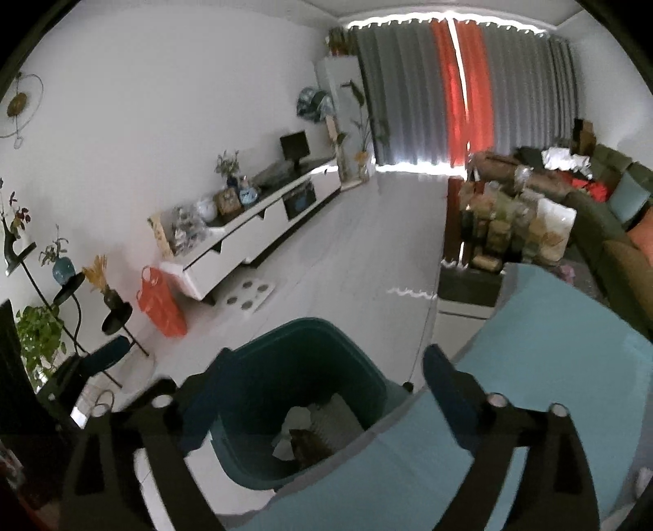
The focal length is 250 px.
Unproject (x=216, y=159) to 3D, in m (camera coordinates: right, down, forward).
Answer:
(-0.884, -0.983, 1.660)

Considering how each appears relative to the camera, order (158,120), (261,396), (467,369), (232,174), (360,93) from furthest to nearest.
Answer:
(360,93), (232,174), (158,120), (261,396), (467,369)

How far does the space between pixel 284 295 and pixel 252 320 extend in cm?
26.0

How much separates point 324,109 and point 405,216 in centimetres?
166.4

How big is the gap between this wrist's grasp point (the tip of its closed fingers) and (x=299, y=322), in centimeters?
22.8

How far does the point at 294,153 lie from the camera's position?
7.760 ft

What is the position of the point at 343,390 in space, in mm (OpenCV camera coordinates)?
(24, 177, 392)

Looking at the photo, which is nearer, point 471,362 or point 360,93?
point 471,362

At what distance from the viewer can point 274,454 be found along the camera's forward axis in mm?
335

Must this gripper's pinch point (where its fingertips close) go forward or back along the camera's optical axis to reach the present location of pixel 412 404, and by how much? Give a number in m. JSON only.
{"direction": "forward", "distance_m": 0.049}

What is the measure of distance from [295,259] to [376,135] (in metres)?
2.441

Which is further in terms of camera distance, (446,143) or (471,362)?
(446,143)

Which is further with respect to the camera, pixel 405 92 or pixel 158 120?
pixel 405 92

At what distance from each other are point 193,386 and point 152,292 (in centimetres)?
146.0

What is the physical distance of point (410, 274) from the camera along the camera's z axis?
147.7cm

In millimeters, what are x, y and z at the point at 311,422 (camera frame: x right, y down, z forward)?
(-32, 249, 404)

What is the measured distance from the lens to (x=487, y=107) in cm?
214.2

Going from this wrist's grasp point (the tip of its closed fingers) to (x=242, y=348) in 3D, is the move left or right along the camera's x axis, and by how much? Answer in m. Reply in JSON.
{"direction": "left", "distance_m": 0.124}

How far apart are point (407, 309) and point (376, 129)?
2898 millimetres

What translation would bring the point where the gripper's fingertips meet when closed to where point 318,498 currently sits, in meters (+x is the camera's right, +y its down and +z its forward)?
(-0.008, 0.117, 0.002)

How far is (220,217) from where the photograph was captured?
64.69 inches

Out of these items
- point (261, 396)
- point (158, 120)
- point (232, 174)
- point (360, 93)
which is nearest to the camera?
point (261, 396)

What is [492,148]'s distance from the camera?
2.475 m

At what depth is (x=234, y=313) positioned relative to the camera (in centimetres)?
144.8

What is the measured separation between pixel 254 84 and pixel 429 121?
2290 mm

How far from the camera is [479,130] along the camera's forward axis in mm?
2406

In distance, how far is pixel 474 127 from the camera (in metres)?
2.422
